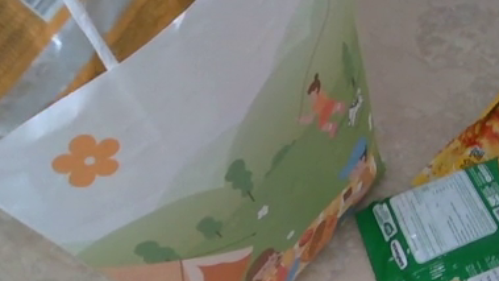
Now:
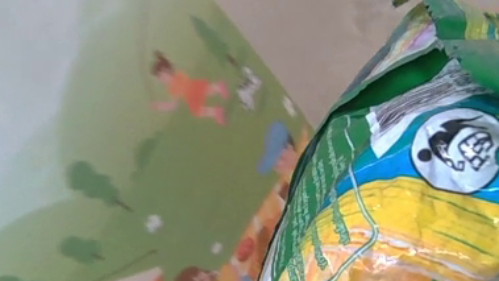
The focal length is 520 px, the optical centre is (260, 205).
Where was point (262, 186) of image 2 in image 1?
[336, 189]
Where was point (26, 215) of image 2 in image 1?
[188, 197]
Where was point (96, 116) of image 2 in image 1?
[264, 125]
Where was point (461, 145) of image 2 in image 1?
moved
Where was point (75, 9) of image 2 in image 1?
[284, 36]
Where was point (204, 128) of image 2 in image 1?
[321, 140]
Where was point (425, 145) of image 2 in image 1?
moved
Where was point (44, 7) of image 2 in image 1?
[267, 32]
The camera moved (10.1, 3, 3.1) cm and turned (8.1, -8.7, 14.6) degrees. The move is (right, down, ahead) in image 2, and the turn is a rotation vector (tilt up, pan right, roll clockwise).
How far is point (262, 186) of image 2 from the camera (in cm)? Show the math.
In image 1: (336, 189)
Lens distortion: small
Corrected for the turn = (336, 189) rotated by (-8.1, 8.7, -14.6) degrees = (421, 233)
Parallax in x = 421 - 262 = 159 px
Pixels from centre = 421 - 260 = 161 px
Depth = (focal length * move right - pixels from centre * move ahead) / parallax = (520 * 10.1 - 161 * 3.1) / 159 = (5252 - 499.1) / 159 = 4752.9 / 159 = 29.9 cm
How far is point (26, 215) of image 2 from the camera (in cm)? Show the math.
In image 1: (188, 197)
Lens distortion: small
Corrected for the turn = (188, 197) rotated by (-8.1, 8.7, -14.6) degrees = (276, 278)
Parallax in x = 276 - 26 = 250 px
Pixels from centre = 276 - 260 = 16 px
Depth = (focal length * move right - pixels from centre * move ahead) / parallax = (520 * 10.1 - 16 * 3.1) / 250 = (5252 - 49.6) / 250 = 5202.4 / 250 = 20.8 cm
